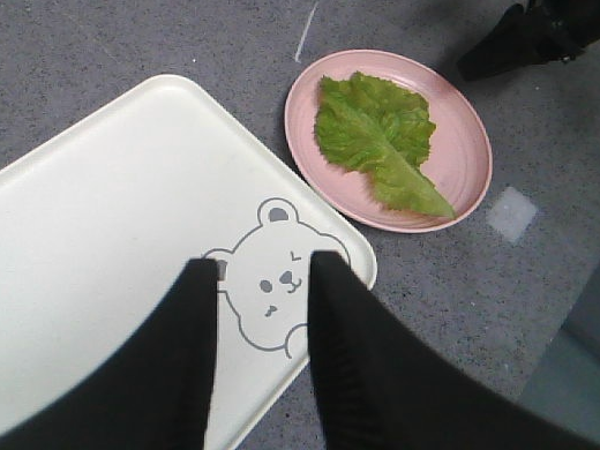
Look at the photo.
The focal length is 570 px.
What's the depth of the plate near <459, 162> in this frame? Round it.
21 in.
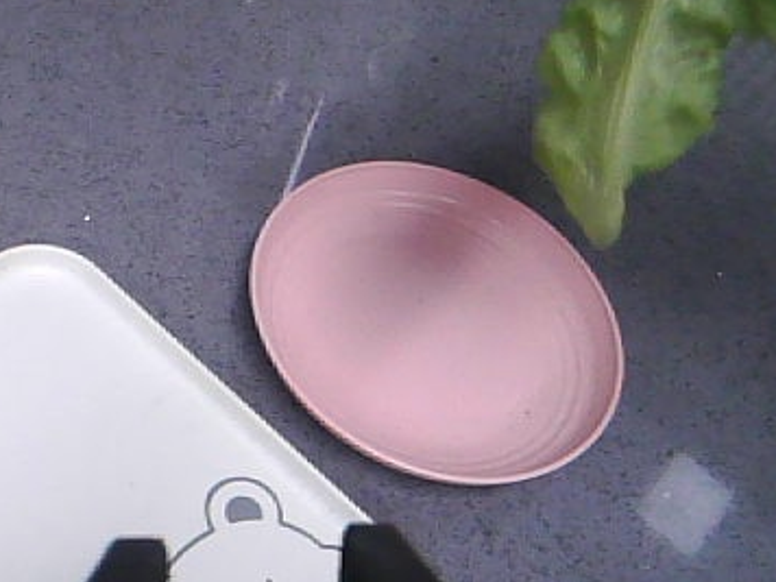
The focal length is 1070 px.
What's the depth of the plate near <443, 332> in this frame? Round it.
22 in.
